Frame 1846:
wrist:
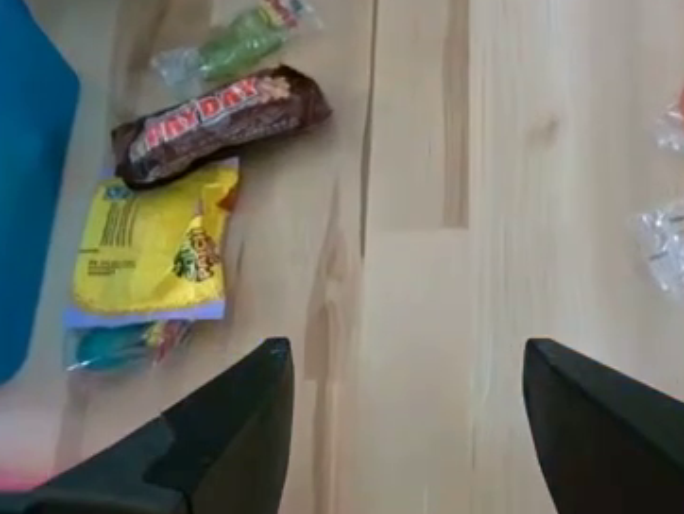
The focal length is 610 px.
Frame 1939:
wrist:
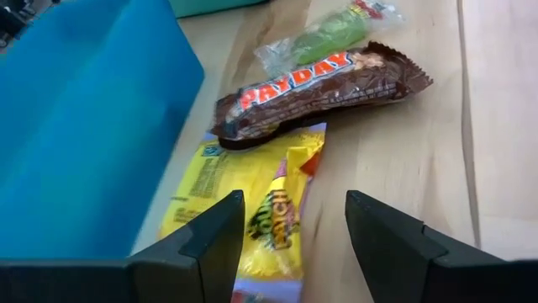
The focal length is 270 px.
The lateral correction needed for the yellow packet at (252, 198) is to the left.
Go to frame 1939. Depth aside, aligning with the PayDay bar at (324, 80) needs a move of 1 inch to the right and 2 inches up.
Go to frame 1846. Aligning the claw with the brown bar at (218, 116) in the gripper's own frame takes 3 inches to the left and 1 inch up.
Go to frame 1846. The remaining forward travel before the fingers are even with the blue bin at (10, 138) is 7 inches.
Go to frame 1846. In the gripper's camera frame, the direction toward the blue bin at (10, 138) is up.
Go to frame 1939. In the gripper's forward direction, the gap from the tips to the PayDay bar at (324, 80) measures 1 inch.
